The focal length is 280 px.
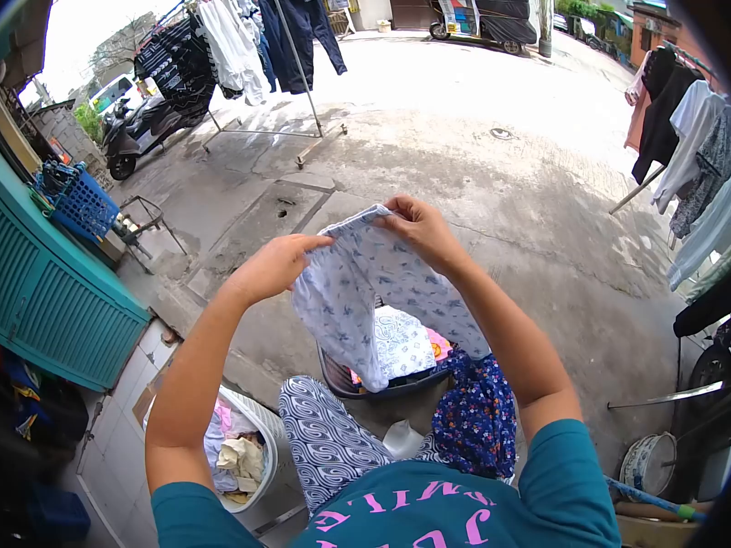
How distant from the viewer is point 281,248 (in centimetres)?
31.0

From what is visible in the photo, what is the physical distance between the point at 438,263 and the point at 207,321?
261 mm

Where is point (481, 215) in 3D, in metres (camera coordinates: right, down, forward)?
(0.646, -0.323, 1.443)

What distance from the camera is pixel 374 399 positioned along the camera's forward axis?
3.111 ft

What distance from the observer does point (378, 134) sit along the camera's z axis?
6.674ft

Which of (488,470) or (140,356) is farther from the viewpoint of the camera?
(140,356)

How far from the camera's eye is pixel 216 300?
10.18 inches

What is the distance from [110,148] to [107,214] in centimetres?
193.5

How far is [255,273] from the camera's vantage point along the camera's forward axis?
28.3 centimetres

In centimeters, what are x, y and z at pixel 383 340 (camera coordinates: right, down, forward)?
(5.9, 20.4, 85.7)

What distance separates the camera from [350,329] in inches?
19.40

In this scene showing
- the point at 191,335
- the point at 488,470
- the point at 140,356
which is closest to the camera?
the point at 191,335

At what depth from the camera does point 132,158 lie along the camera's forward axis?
2508mm

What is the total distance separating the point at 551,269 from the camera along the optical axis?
3.949 feet

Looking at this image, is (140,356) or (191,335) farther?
(140,356)

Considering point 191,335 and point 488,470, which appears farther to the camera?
point 488,470

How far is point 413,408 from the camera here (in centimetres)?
94.0

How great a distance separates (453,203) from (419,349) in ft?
3.329

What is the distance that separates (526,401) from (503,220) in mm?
1336

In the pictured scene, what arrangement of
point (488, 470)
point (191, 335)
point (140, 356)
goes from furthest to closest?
point (140, 356) > point (488, 470) > point (191, 335)

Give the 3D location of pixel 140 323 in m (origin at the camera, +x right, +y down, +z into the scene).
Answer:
(-1.251, 0.265, 1.185)

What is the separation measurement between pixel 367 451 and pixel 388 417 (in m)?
0.502

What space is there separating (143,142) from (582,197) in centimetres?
471.0
